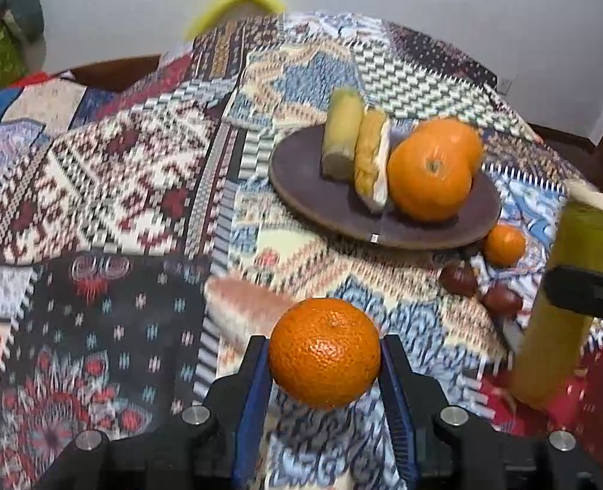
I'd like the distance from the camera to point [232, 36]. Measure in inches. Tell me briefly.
Close to 21.6 in.
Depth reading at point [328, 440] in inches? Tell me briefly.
The depth is 5.9 in.
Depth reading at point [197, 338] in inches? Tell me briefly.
7.2 in.
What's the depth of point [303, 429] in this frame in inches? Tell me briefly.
The camera is 6.0 in from point [303, 429].
